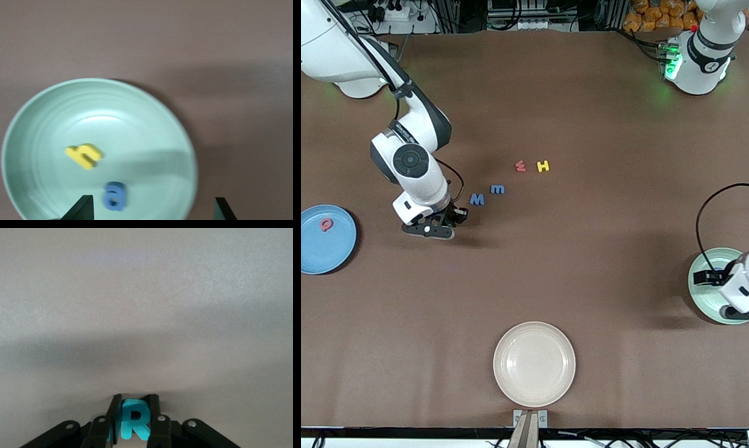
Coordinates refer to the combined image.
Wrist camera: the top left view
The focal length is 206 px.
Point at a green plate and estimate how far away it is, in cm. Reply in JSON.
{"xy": [171, 132], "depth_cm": 21.0}
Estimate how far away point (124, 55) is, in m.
0.207
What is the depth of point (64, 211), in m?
0.241
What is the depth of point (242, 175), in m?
0.235
